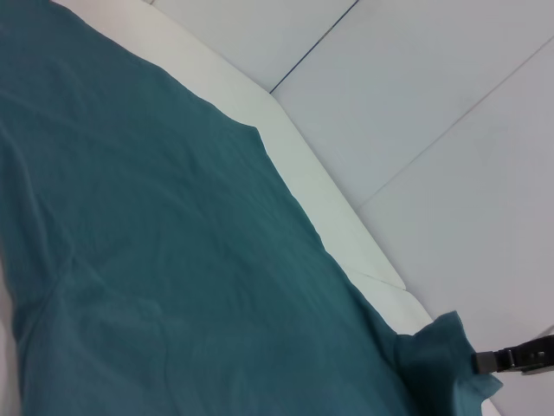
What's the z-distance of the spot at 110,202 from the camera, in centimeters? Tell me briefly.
Approximately 39.9 cm.

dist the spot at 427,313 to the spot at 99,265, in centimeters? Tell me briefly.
It's about 70.7 cm.

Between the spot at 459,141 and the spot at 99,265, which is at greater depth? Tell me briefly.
That's the spot at 459,141.

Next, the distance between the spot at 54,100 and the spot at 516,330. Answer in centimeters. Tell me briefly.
About 73.7 cm apart.

